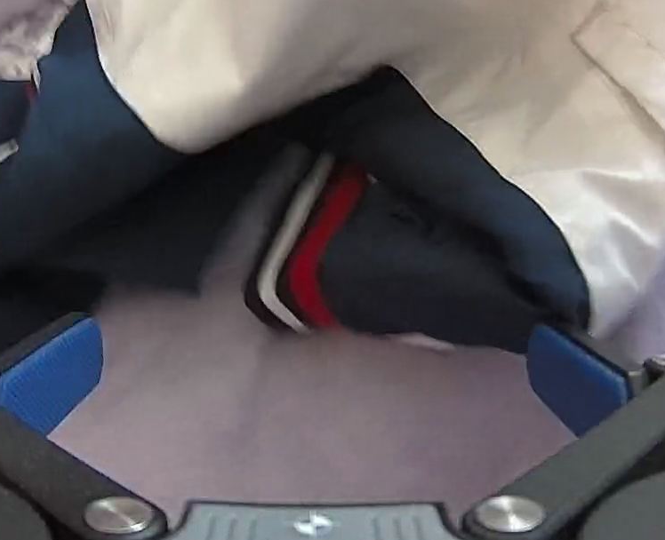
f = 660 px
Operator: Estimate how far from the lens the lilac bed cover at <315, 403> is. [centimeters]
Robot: Estimated at 23.5 cm.
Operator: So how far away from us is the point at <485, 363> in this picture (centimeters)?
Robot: I'd estimate 22.8 cm.
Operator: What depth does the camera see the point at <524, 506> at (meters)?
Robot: The point at <524, 506> sits about 0.069 m away.
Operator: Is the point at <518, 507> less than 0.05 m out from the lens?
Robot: no
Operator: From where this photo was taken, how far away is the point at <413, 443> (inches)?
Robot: The camera is 8.6 in from the point at <413, 443>.
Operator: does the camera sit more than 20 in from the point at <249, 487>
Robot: no
